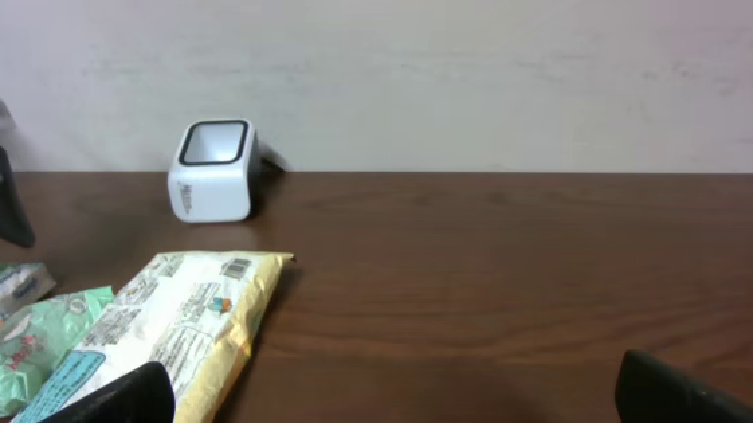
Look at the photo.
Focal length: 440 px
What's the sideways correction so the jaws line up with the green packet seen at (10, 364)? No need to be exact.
9 in left, approximately.
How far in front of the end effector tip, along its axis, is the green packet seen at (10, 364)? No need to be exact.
Approx. 6 in.
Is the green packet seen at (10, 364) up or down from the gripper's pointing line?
You'd move down.
